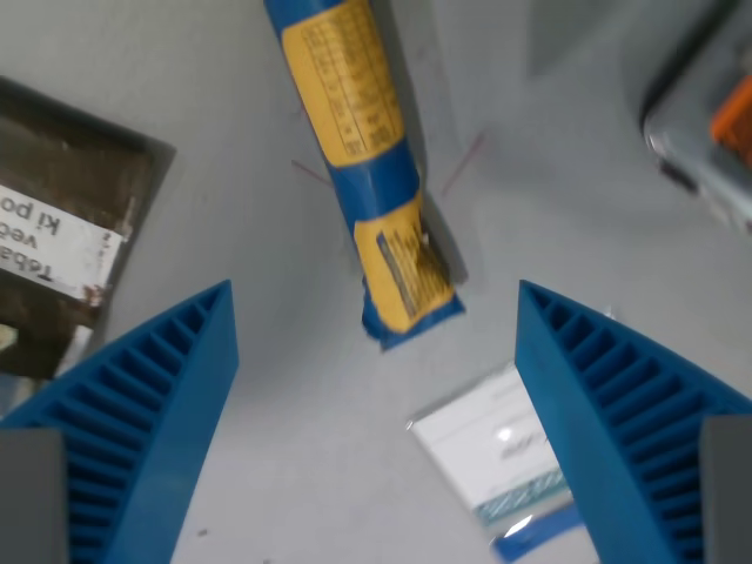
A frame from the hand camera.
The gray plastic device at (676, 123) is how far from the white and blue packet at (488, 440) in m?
0.162 meters
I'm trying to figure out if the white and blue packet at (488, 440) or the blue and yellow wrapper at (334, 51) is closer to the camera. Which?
the blue and yellow wrapper
